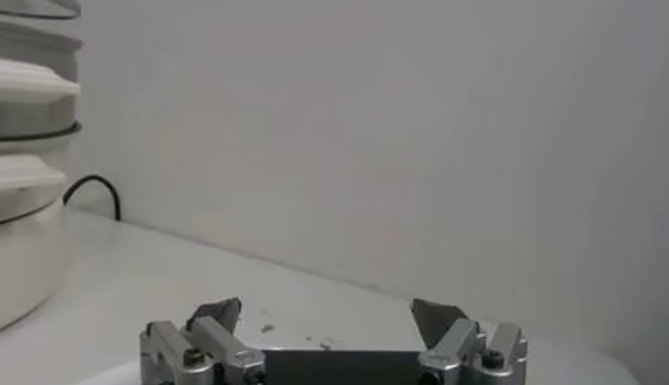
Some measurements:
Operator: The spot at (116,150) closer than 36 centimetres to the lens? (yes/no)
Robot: No
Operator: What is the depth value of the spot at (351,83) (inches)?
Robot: I'd say 20.0 inches.
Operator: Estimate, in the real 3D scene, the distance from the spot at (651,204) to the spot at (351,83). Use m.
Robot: Looks like 0.321 metres.
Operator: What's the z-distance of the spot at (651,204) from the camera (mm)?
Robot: The camera is 459 millimetres from the spot at (651,204).
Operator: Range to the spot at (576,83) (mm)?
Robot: Depth: 457 millimetres.
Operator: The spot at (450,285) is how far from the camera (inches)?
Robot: Roughly 20.4 inches from the viewpoint.
